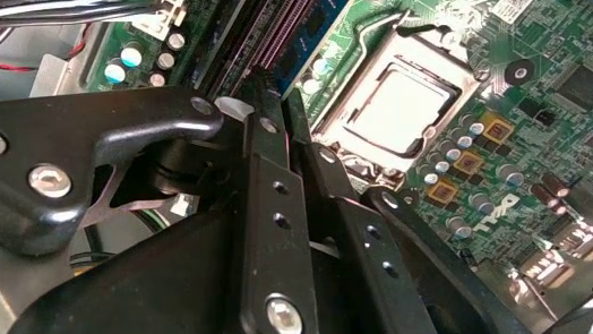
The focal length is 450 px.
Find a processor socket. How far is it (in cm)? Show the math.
Pixel: (410, 90)
Endpoints: (355, 154), (442, 50)
Apparent size = √((442 − 355)² + (154 − 50)²) = 136 px
Actual size ≈ 5.5 cm
Distance = focal length × actual size ÷ apparent size = 450 × 5.5 ÷ 136 = 18.2 cm
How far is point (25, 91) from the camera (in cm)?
19.8
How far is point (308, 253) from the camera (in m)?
0.08
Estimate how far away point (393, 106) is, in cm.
18.5
